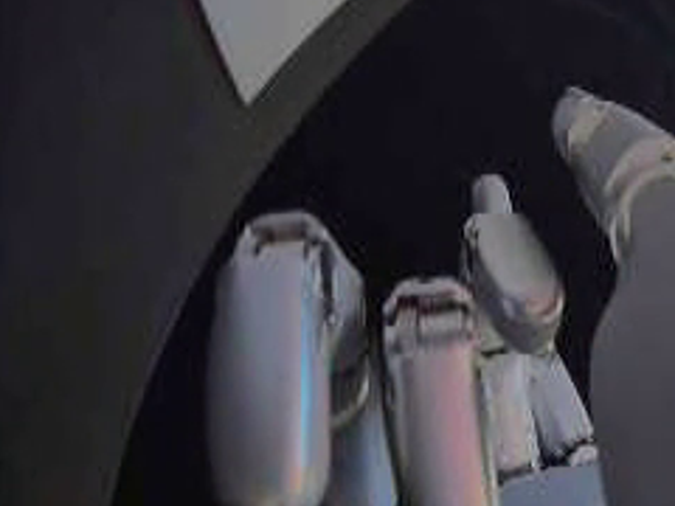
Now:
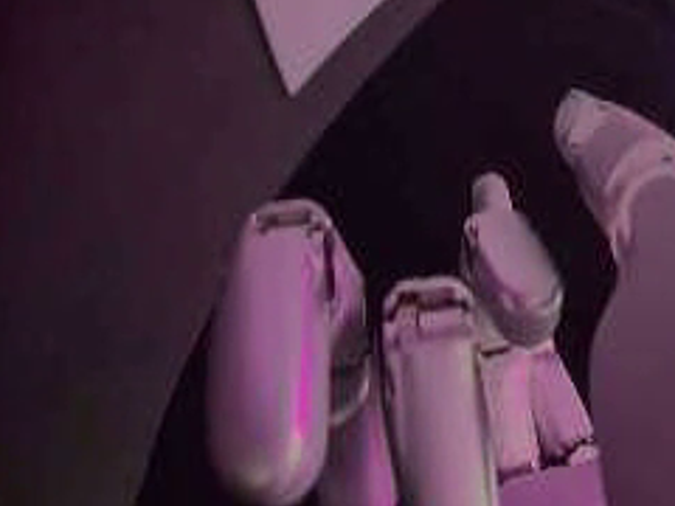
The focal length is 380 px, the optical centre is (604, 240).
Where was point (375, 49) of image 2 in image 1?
[337, 55]
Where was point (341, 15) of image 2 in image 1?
[296, 21]
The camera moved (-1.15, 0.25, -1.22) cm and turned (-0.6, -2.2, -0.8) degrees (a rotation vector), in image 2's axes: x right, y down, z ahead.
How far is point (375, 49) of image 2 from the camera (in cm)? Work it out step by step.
In image 1: (337, 55)
Lens distortion: too large to triangulate
Estimated depth ≈ 24.1 cm
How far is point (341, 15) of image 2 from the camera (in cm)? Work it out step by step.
In image 1: (296, 21)
Lens distortion: too large to triangulate
Estimated depth ≈ 17.4 cm
